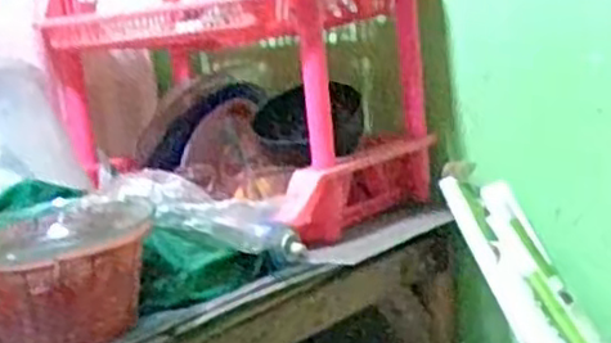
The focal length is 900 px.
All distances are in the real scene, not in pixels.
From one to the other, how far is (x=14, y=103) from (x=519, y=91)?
26.02 inches

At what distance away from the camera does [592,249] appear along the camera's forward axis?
1189 millimetres

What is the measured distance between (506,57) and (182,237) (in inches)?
20.88

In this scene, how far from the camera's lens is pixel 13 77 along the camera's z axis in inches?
45.64

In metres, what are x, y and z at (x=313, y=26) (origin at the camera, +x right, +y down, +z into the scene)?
(0.009, -0.169, 1.051)

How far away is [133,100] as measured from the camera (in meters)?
1.400

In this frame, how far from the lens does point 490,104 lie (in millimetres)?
1223

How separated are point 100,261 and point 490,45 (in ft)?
2.126

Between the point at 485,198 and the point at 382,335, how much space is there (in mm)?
223

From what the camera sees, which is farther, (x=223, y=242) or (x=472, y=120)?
(x=472, y=120)

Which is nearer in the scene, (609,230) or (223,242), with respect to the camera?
(223,242)

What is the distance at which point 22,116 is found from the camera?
1.188 m

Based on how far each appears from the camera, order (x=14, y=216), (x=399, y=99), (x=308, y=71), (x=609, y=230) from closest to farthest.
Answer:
(x=14, y=216), (x=308, y=71), (x=609, y=230), (x=399, y=99)

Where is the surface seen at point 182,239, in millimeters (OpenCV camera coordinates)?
(-123, 68, 905)

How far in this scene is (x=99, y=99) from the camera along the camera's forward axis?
1345 mm

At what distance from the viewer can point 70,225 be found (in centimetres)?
87.5

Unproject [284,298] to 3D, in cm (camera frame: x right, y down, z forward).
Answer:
(-2.2, 13.7, 97.3)

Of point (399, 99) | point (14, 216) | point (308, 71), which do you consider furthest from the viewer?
point (399, 99)

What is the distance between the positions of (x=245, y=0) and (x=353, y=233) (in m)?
0.317

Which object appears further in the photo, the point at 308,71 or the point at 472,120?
the point at 472,120

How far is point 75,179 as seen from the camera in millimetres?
1059

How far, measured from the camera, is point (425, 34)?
1.237 meters

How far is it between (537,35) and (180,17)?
0.464 m
